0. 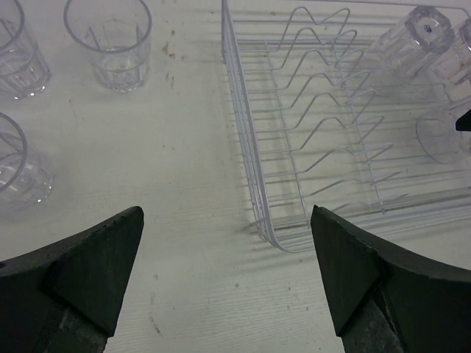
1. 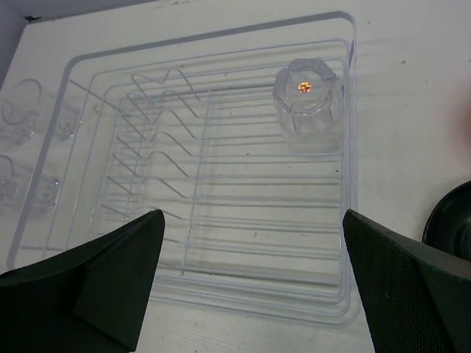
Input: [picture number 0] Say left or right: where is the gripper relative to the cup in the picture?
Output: Right.
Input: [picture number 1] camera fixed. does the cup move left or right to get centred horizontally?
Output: Left.
